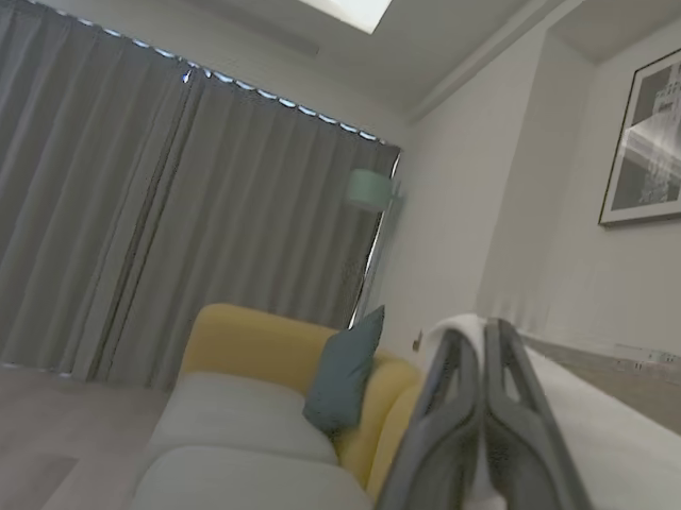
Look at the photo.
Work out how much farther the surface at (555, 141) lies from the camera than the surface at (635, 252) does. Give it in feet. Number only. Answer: 1.8
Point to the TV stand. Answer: Not in this picture
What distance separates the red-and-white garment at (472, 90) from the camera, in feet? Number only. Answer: Not in this picture
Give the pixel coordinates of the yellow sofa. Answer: (264, 353)
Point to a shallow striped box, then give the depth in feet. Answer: Not visible
